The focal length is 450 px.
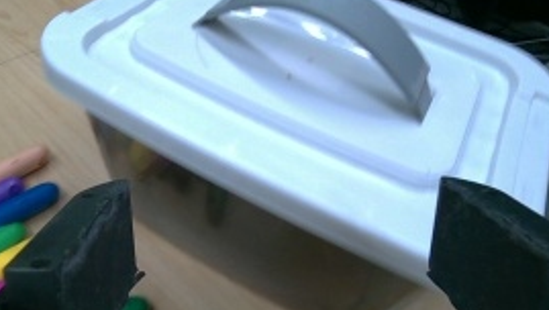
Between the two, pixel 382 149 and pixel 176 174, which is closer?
pixel 382 149

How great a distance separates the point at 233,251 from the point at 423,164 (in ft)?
0.40

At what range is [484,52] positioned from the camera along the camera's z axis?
0.851 ft

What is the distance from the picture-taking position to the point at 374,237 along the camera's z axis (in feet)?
0.55

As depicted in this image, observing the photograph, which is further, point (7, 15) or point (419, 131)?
point (7, 15)

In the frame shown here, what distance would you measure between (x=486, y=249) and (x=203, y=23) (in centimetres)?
18.6

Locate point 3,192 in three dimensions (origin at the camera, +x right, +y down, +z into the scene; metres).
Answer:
(-0.178, 0.025, 0.277)

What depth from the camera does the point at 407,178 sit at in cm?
18.8

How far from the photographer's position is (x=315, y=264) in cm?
22.9

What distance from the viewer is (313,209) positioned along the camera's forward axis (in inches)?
6.80

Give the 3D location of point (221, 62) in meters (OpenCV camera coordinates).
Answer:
(-0.026, -0.045, 0.215)

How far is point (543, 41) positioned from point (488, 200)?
6.569 ft

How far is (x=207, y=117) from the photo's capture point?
0.19 meters

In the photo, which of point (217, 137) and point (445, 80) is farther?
point (445, 80)

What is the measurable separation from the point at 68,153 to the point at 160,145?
0.17m

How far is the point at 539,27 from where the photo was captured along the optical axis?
6.100 feet

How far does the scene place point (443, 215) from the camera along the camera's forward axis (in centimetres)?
9.5

